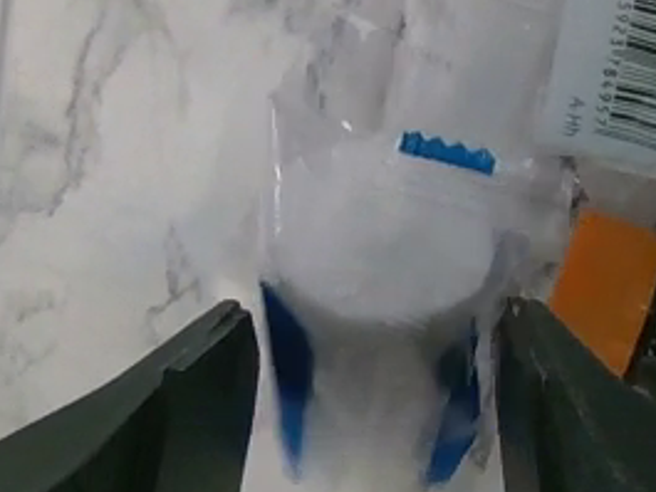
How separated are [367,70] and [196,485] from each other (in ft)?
0.34

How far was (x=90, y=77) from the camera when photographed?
0.22 m

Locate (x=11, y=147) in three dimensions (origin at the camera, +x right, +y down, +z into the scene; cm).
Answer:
(-7.3, -2.3, 23.2)

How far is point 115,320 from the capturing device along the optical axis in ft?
0.79

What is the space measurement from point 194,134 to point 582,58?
103mm

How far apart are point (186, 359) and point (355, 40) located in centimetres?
9.6

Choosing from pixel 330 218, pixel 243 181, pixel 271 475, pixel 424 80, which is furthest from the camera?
pixel 271 475

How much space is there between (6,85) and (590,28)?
145mm

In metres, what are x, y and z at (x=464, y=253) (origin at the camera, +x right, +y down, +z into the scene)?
(0.018, 0.001, 0.124)

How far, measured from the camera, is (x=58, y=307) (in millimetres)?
245

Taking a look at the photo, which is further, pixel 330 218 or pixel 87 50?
pixel 87 50

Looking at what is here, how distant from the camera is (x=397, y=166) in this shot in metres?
0.12

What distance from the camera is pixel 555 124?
0.469 feet

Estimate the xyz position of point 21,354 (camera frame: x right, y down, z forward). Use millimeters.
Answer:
(-77, 27, 255)

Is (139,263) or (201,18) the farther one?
(139,263)

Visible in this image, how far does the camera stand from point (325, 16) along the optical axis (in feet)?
0.64

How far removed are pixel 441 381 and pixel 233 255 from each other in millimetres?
96

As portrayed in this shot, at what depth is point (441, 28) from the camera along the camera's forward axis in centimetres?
18.7

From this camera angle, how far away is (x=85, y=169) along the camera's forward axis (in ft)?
0.75

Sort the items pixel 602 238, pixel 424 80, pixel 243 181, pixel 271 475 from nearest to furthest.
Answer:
pixel 602 238
pixel 424 80
pixel 243 181
pixel 271 475

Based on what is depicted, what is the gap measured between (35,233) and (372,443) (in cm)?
12.8

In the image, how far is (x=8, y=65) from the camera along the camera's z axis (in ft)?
0.74

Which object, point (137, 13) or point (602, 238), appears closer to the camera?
point (602, 238)
